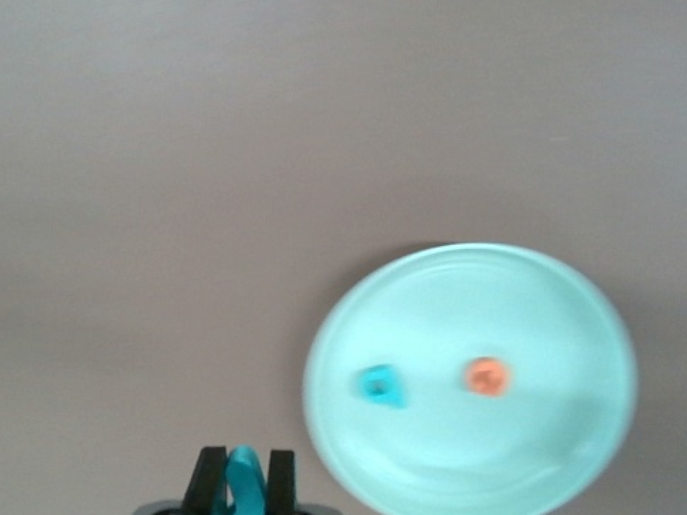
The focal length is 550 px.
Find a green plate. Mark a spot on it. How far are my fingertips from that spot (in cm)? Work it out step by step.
Where the fingertips would meet: pixel (250, 483), depth ≈ 16.4 cm
Green plate: pixel (448, 440), depth ≈ 37.6 cm
Ahead = object depth − fingertip depth = 37.6 − 16.4 = 21.2 cm
Right of the fingertips ≈ 12.2 cm
Down from the fingertips ≈ 4.8 cm
Total distance = √(ahead² + right² + down²) = √(21.2² + 12.2² + 4.8²) = 24.9 cm
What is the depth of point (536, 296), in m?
0.344
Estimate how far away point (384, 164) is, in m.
0.339
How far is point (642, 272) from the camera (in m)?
0.337
